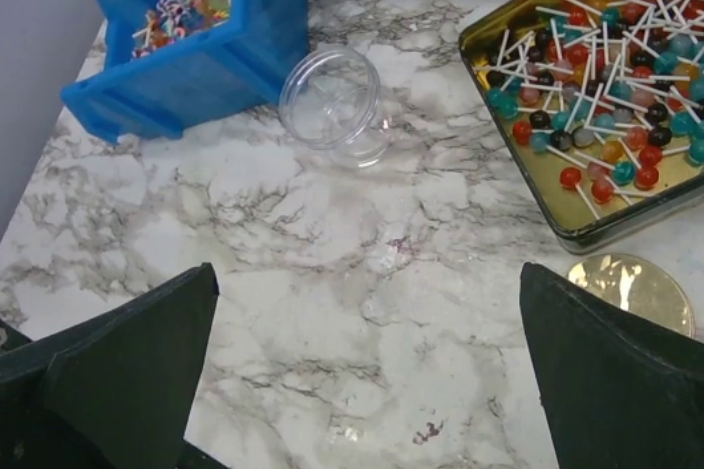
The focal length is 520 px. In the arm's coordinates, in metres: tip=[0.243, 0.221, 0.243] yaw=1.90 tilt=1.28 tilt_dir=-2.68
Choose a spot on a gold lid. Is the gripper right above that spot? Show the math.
Gold lid: pixel (630, 283)
Where the gripper would land: (522, 355)
Offset right in the image ≈ 0.072 m
Offset up in the image ≈ 0.038 m
Image right, in the arm's axes = (cos(yaw), sin(yaw)) = (cos(1.90), sin(1.90)) = (-0.323, 0.946)
Image up, in the arm's axes = (-sin(yaw), cos(yaw)) = (-0.946, -0.323)
Move = offset right × image right + offset up × image up = 0.072 × (-0.323, 0.946) + 0.038 × (-0.946, -0.323) = (-0.059, 0.056) m
Target = tip + move = (0.243, 0.221) + (-0.059, 0.056) = (0.184, 0.277) m
Distance to move = √((-0.059)² + 0.056²) = 0.081 m
Lined up (within 0.02 m)? 0.081 ≥ 0.02, so no
